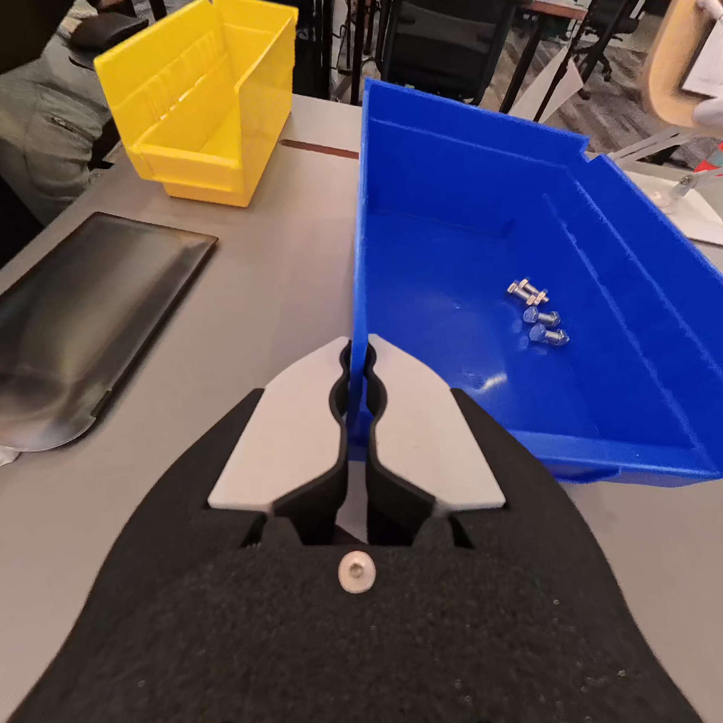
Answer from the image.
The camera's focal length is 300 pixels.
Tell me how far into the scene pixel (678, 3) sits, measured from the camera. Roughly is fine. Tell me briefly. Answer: About 26 cm from the camera.
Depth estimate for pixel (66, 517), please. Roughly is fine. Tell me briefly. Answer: Approximately 16 cm.
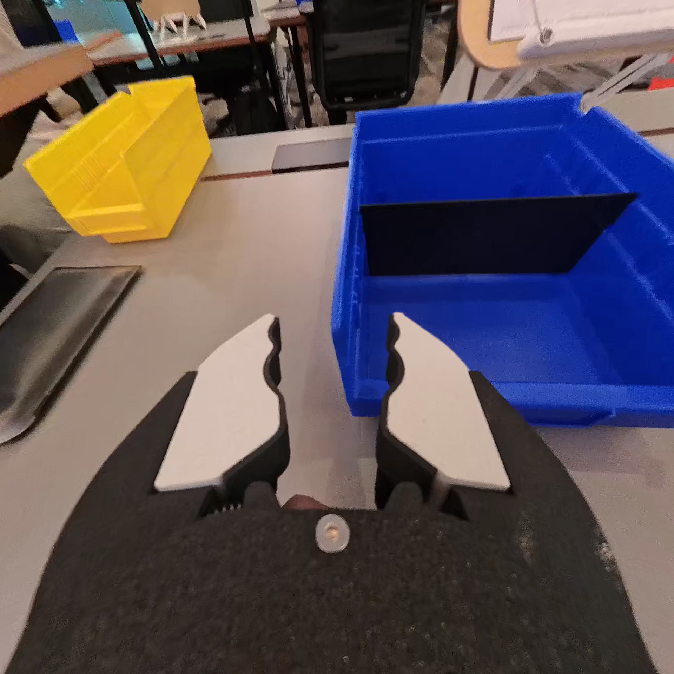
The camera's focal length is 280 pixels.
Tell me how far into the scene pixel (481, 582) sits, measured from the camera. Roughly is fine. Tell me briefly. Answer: About 4 cm from the camera.
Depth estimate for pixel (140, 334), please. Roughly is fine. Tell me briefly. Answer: Approximately 28 cm.
